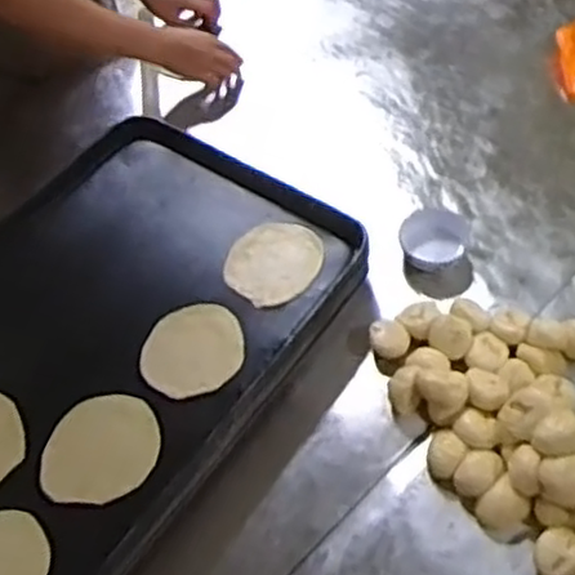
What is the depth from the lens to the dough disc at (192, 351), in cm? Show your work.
Opposite edges: (140, 351), (244, 351)
Actual span across the line of sight ≈ 11.3 cm
Span in pixels = 244 − 140 = 104 px
Focal length ≈ 820 px
Distance from the camera = focal length × actual span / span in pixels = 820 × 11.3 / 104 = 89.1 cm
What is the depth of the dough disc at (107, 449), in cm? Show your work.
Opposite edges: (42, 452), (160, 452)
Actual span across the line of sight ≈ 11.7 cm
Span in pixels = 160 − 42 = 118 px
Distance from the camera = focal length × actual span / span in pixels = 820 × 11.7 / 118 = 81.3 cm
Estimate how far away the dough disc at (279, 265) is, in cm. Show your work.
Opposite edges: (223, 265), (323, 265)
Actual span across the line of sight ≈ 11.7 cm
Span in pixels = 323 − 223 = 100 px
Distance from the camera = focal length × actual span / span in pixels = 820 × 11.7 / 100 = 95.9 cm
